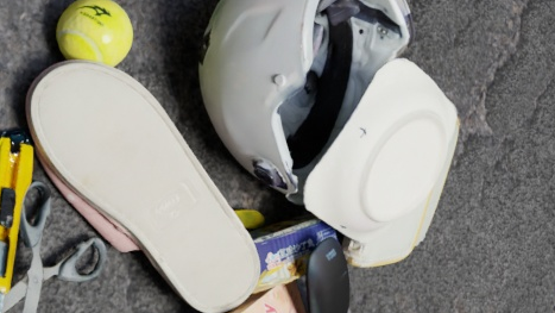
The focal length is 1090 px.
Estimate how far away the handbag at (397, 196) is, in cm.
109.3
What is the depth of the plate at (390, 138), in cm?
100.6
